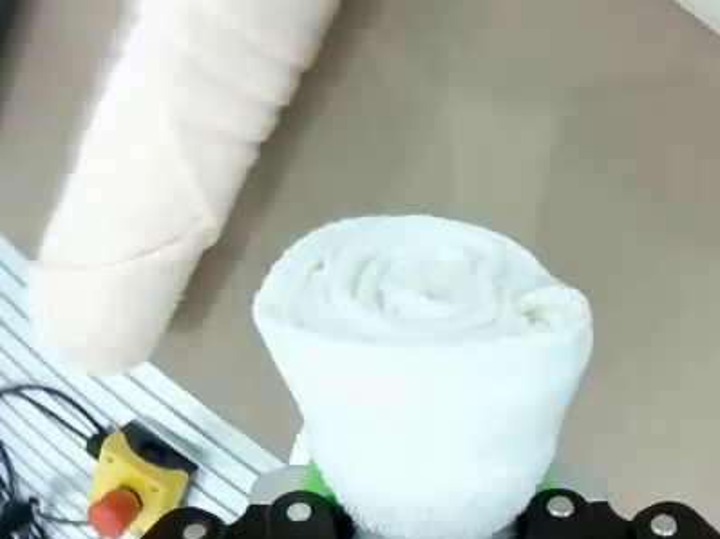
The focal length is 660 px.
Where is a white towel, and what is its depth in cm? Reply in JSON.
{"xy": [427, 349], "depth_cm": 9.4}
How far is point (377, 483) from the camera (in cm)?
10.4
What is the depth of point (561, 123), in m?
0.285
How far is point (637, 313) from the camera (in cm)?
30.3
